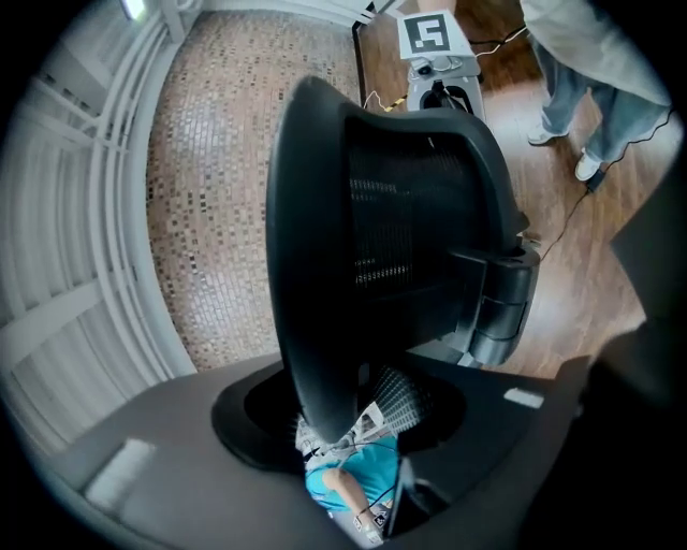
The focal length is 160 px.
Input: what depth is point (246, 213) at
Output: 4 ft
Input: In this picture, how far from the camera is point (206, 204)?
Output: 4 ft
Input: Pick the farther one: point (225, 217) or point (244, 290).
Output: point (244, 290)
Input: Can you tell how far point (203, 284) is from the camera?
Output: 4 ft
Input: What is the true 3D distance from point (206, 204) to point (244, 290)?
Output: 3 ft
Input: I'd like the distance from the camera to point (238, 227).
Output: 4 ft
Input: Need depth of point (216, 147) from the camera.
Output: 3 ft
